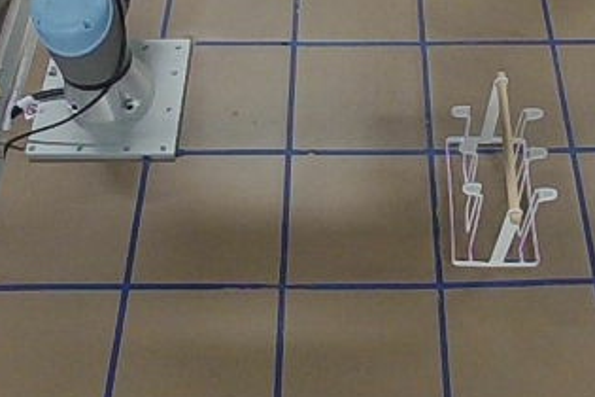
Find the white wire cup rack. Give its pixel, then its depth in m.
(492, 199), 1.126 m
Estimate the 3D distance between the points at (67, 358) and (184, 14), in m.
0.670
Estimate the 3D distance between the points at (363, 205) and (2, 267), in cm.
56.9
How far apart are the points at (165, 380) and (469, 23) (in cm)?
82.4
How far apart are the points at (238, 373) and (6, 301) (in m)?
0.376
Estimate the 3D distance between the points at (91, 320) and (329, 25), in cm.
67.1
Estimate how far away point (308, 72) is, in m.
1.263
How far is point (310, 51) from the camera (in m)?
1.290
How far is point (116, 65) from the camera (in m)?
1.109
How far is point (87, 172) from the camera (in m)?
1.161
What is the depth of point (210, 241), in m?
1.100
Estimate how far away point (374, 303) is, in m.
1.049
